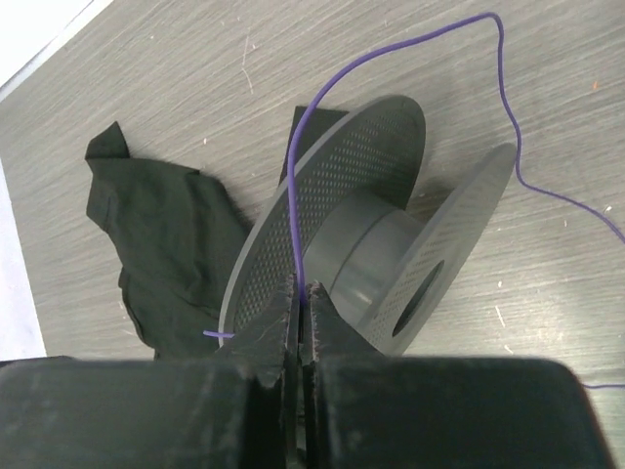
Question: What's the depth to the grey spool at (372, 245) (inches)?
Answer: 9.0 in

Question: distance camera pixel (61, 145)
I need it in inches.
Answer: 24.1 in

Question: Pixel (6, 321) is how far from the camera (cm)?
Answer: 74.0 cm

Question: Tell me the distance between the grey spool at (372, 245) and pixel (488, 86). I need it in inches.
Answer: 6.7 in

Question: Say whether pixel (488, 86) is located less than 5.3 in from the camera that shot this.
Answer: No

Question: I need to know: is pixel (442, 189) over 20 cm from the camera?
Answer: Yes

